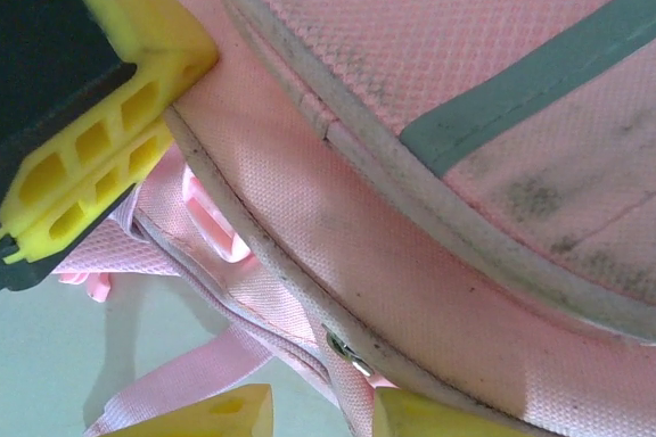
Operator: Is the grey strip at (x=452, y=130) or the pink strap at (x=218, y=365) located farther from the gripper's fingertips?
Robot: pink strap
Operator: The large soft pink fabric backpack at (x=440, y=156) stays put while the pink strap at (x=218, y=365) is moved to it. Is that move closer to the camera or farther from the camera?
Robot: closer
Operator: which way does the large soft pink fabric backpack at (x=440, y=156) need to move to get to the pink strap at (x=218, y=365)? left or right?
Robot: left
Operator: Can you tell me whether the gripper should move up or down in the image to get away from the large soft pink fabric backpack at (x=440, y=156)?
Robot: down
